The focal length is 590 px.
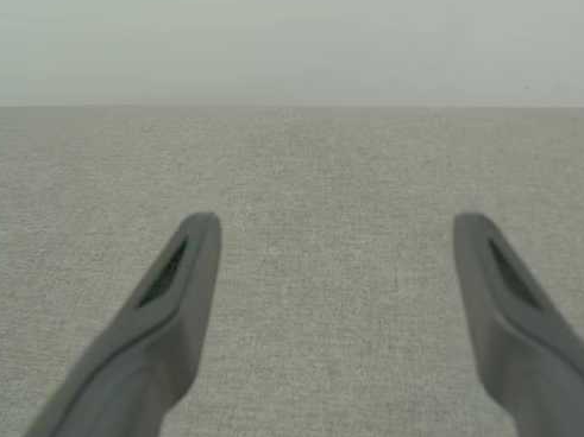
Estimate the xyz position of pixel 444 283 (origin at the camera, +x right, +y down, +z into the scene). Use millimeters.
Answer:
(81, 34, 305)

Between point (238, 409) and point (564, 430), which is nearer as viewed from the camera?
point (564, 430)

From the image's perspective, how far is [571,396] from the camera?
6.8 centimetres

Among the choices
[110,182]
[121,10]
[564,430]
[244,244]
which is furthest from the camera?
[121,10]

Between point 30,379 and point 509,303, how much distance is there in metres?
0.256

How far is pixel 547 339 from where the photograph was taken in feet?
0.246

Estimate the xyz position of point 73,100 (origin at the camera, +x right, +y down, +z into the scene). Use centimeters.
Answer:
(-27.4, -15.0, 73.7)

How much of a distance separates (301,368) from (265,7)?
0.475 meters

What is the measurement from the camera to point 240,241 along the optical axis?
0.341m

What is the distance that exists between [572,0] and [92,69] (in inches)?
21.75

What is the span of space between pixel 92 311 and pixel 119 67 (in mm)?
467

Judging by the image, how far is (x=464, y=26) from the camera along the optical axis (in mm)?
615

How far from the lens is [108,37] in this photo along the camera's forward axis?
0.679 meters

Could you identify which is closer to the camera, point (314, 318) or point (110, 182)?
point (314, 318)

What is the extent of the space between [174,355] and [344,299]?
0.220m

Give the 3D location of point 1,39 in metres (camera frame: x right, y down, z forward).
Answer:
(-0.346, -0.215, 0.701)

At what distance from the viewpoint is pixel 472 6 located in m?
0.601

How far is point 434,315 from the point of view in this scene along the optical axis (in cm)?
28.8

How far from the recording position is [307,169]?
0.406 metres

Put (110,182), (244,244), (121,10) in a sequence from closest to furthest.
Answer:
(244,244), (110,182), (121,10)

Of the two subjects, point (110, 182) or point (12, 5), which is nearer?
point (110, 182)

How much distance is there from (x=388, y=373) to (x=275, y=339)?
0.056 meters

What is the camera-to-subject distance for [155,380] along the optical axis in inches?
3.13
